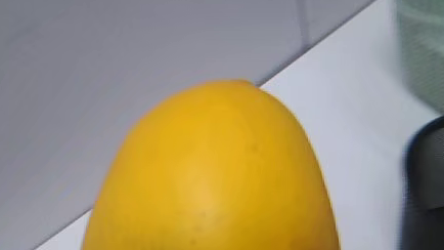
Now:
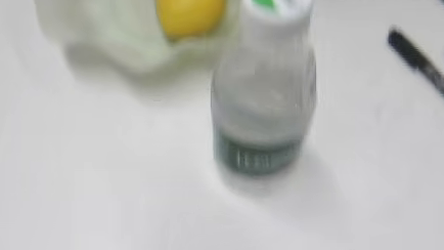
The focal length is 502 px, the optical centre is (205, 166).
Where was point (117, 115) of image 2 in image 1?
out of view
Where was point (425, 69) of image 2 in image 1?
out of view
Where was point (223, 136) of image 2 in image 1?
out of view
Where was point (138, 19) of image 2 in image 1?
out of view
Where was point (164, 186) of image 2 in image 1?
out of view
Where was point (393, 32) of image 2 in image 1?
out of view
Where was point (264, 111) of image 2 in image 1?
out of view
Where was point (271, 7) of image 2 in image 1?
out of view
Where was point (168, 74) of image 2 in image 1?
out of view
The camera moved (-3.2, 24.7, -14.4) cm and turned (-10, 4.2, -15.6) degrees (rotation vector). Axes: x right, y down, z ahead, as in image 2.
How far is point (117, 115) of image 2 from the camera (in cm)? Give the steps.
In image 1: out of view, so can't triangulate
Depth by eye: about 38.2 cm
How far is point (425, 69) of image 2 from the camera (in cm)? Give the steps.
In image 1: out of view, so can't triangulate
Depth by eye: about 39.6 cm
